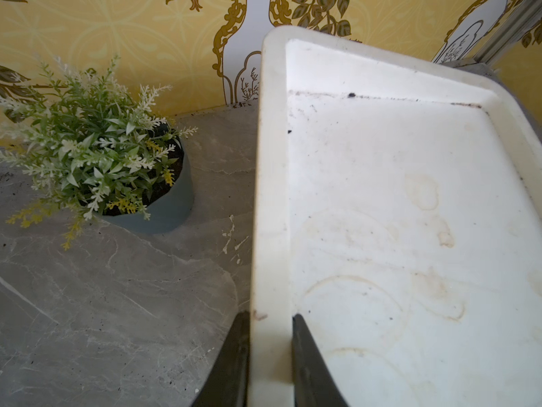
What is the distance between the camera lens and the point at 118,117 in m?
0.205

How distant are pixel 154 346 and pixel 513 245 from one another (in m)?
0.367

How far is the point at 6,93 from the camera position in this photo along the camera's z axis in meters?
0.329

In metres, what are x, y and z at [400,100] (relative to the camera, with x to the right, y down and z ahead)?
(0.097, -0.073, 0.172)

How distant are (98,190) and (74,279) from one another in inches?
7.85

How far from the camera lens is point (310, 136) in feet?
0.471

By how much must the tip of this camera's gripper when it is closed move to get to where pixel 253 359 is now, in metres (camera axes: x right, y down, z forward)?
(-0.004, 0.001, -0.018)

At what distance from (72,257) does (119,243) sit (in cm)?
6.2

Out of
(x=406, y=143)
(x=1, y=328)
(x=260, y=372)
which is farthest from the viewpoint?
(x=1, y=328)

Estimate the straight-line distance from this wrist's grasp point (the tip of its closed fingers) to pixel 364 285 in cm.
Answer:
5.5

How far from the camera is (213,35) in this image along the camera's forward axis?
1.197 ft

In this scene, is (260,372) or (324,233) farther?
(324,233)

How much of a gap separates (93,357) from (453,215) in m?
0.401

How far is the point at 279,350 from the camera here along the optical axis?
0.081 m

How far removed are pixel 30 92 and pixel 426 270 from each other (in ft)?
1.771

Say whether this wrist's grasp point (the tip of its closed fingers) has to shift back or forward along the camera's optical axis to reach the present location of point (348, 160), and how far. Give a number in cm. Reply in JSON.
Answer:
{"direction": "forward", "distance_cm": 4.7}

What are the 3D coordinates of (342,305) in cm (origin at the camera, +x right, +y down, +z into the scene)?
(3.5, 4.7, 11.3)

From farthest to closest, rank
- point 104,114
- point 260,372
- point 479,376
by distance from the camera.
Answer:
point 104,114
point 479,376
point 260,372

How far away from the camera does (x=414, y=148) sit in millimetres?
156

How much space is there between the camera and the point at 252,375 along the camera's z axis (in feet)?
0.250

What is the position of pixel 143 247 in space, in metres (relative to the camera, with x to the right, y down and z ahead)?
(-0.189, 0.060, 0.335)

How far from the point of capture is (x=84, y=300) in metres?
0.302

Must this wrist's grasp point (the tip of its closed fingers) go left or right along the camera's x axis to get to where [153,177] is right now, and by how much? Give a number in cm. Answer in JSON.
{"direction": "left", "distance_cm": 12.4}

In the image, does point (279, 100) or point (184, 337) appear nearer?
point (279, 100)

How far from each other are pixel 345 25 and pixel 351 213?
44.8 cm

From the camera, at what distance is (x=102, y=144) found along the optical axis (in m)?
0.197
